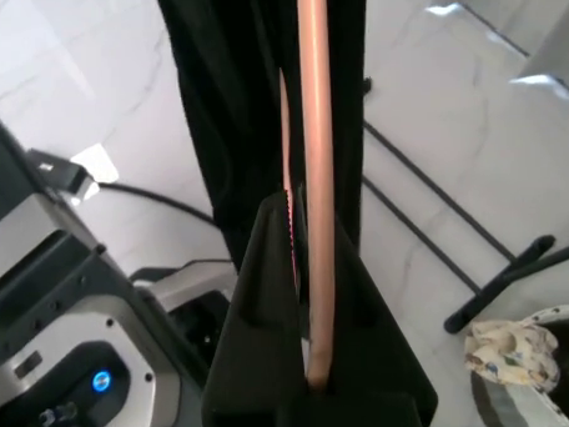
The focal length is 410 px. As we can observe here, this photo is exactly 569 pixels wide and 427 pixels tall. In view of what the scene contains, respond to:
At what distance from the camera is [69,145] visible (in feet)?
4.28

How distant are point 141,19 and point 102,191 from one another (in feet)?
2.36

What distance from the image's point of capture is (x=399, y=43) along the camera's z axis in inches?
57.06

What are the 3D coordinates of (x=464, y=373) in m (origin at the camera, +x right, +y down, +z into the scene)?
(0.460, 0.412, 1.060)

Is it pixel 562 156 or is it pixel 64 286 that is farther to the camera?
pixel 562 156

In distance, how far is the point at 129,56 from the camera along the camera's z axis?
1439 mm

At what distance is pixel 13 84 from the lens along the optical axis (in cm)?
139.4

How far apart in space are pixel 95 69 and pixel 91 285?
1301 mm

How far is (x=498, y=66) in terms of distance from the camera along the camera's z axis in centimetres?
140.4

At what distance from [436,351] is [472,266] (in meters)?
0.26

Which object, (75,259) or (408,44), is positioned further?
(408,44)

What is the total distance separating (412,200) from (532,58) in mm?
617

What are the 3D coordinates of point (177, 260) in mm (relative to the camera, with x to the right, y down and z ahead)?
(-313, 137, 1164)

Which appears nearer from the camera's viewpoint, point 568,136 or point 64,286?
point 64,286

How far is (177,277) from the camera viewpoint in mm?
904

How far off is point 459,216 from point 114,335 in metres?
1.09

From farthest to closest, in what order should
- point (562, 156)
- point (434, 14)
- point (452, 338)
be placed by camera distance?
point (434, 14), point (562, 156), point (452, 338)

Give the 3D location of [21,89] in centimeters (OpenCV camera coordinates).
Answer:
(-95.0, -44.9, 138.7)

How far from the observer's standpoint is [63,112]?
1.35m

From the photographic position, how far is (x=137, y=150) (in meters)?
1.30

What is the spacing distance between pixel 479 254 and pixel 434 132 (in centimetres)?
40.6

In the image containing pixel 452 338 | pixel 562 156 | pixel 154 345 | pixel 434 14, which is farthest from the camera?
pixel 434 14

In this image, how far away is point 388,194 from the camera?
124.4 centimetres
